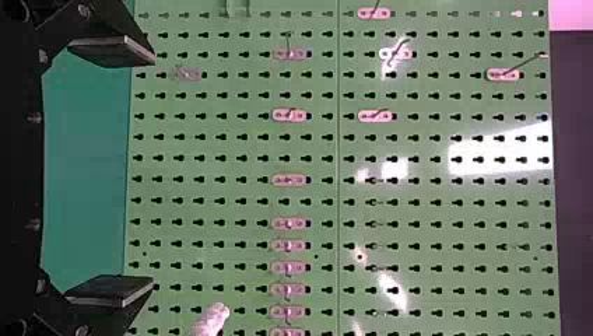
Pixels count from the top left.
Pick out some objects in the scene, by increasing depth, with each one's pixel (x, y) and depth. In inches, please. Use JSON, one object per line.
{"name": "pale pink object", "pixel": [279, 311], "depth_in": 27.0}
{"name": "pale pink object", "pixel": [290, 290], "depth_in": 27.1}
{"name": "pale pink object", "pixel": [287, 268], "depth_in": 27.2}
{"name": "pale pink object", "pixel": [279, 245], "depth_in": 27.4}
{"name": "pale pink object", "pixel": [279, 223], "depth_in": 27.5}
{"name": "green metal pegboard", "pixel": [374, 167], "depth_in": 27.6}
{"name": "pale pink object", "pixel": [280, 179], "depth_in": 27.7}
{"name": "pink pegboard hook", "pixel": [494, 74], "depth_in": 27.7}
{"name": "pale pink object", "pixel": [493, 74], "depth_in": 27.7}
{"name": "pink pegboard hook", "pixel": [372, 115], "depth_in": 27.8}
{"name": "pale pink object", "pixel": [288, 115], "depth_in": 28.0}
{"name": "pink pegboard hook", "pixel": [397, 52], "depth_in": 28.0}
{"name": "pale pink object", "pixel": [295, 53], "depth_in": 28.3}
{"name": "pink pegboard hook", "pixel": [181, 73], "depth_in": 28.4}

